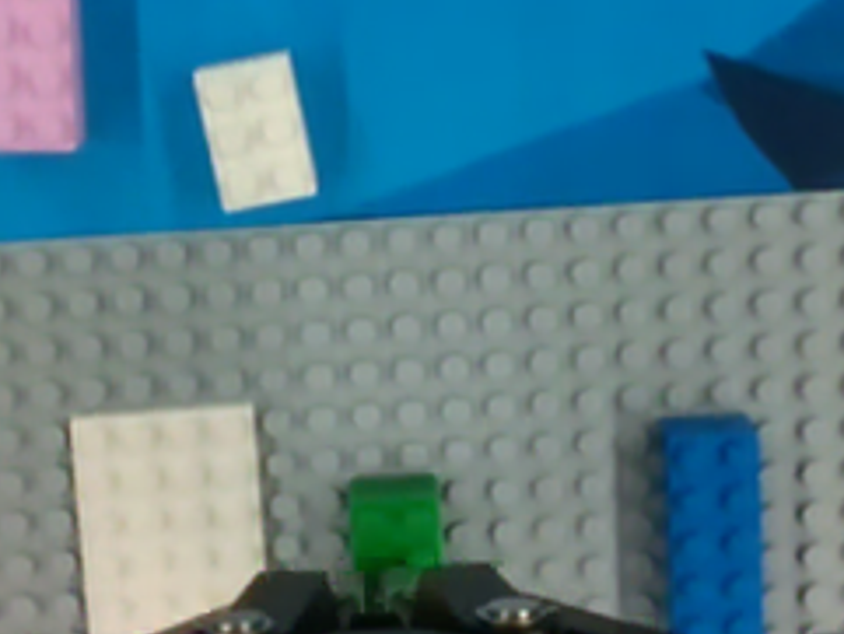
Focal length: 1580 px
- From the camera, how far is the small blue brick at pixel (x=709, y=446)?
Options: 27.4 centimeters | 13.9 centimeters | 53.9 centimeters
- 27.4 centimeters
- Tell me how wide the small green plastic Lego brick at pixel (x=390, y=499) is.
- 1.5 centimeters
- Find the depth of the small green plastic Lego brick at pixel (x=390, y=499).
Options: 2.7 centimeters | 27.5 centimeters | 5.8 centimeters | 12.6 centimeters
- 27.5 centimeters
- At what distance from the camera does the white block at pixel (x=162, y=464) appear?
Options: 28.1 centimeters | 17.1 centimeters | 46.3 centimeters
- 28.1 centimeters
